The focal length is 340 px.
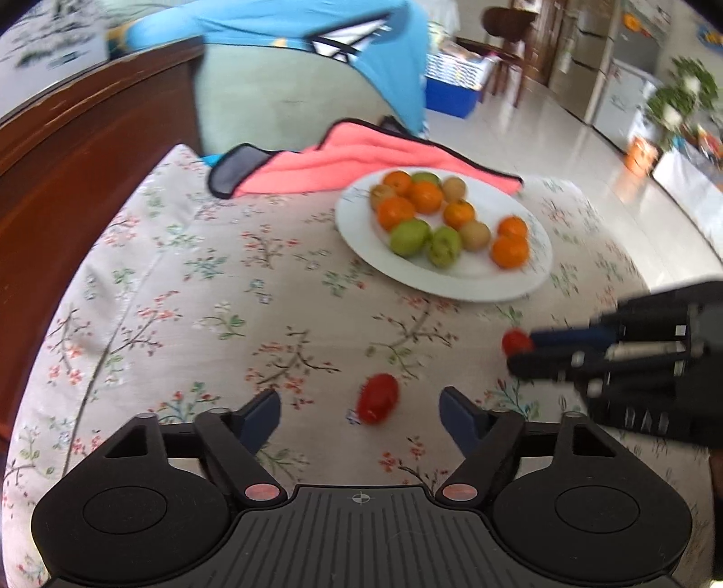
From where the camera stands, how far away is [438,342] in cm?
22.4

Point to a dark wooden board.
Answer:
(68, 181)

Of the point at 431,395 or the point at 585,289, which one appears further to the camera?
the point at 585,289

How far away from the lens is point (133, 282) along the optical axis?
0.788 ft

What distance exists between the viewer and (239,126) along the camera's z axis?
403 mm

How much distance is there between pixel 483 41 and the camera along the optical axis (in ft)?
7.142

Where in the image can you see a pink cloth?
(362,154)

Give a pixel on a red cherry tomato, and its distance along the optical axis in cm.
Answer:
[377,398], 18.0 cm

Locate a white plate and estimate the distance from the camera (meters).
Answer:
(452, 290), 0.238 meters

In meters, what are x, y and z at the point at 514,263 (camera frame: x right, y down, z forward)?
(0.125, -0.041, 0.257)

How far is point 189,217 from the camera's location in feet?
1.004

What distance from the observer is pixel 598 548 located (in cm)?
3.6

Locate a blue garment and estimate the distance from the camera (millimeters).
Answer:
(398, 68), 338 millimeters

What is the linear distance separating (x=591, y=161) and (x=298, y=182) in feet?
6.577

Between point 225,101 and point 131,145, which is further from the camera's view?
point 225,101

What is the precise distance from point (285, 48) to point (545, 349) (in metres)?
0.431

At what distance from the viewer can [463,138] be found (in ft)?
4.457

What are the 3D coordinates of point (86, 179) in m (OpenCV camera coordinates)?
(-0.238, -0.116, 0.201)

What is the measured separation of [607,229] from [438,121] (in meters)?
1.403

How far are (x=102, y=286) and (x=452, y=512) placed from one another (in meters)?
0.282

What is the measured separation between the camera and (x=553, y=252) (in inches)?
12.09

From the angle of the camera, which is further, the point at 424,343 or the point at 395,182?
the point at 395,182
